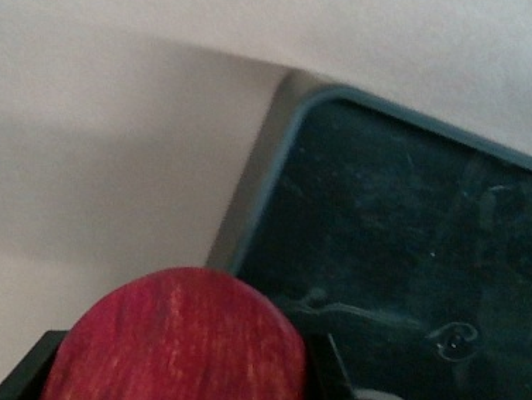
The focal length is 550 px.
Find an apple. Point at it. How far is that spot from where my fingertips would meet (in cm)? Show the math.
Where the fingertips would meet: pixel (186, 372), depth ≈ 16.4 cm
Apple: pixel (174, 393), depth ≈ 10.3 cm
Forward = object depth - fingertip depth = 10.3 - 16.4 = -6.1 cm
Right of the fingertips ≈ 0.2 cm
Down from the fingertips ≈ -1.9 cm
Distance = √(forward² + right² + down²) = √((-6.1)² + 0.2² + (-1.9)²) = 6.4 cm
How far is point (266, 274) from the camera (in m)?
0.299
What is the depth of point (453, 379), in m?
0.319
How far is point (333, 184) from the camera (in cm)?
28.2
